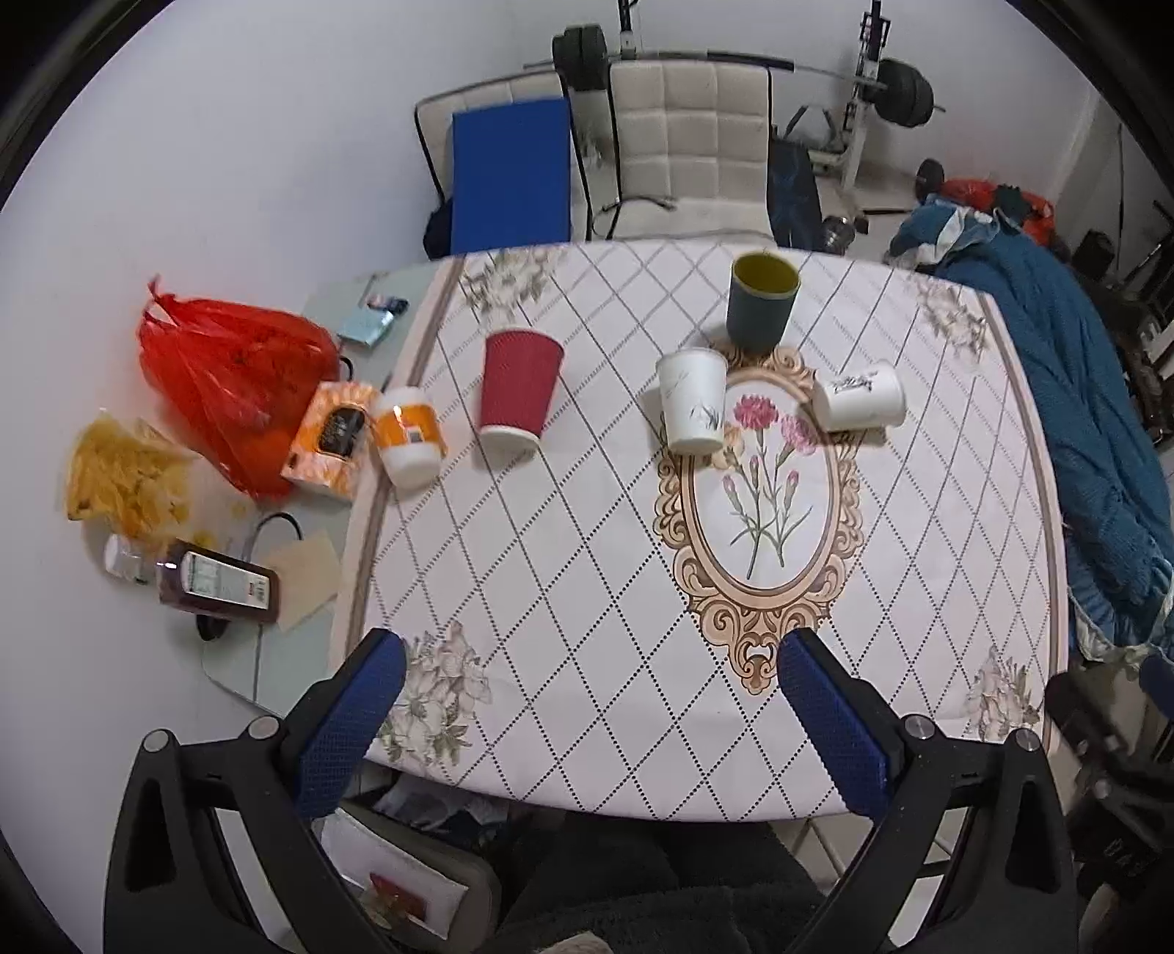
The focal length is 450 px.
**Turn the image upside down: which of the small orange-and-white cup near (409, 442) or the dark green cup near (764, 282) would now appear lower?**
the dark green cup

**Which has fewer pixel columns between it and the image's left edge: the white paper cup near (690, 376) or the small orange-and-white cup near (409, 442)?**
the small orange-and-white cup

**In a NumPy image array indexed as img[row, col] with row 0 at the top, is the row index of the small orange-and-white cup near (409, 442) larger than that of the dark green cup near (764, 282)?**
yes

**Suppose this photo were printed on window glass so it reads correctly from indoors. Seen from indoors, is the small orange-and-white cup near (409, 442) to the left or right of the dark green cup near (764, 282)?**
left

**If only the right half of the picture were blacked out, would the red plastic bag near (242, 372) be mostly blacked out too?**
no

